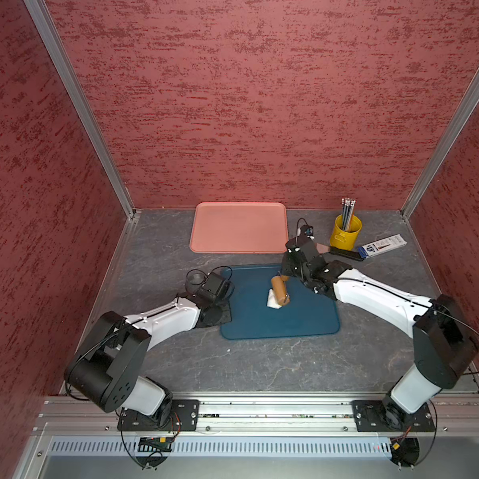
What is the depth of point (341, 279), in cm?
60.9
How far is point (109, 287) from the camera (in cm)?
103.0
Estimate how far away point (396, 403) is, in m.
0.645
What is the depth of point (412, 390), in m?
0.581
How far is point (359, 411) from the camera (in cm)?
75.7
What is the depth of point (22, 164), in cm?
69.4
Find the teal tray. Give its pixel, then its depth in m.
(305, 312), 0.934 m
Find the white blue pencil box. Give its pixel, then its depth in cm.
(370, 249), 109.5 cm
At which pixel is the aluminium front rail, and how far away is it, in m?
(466, 417), 0.770 m
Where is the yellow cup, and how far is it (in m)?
(340, 238), 1.042 m
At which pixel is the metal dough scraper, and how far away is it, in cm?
(337, 251), 108.5 cm
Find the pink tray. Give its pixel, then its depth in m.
(218, 227), 1.181 m
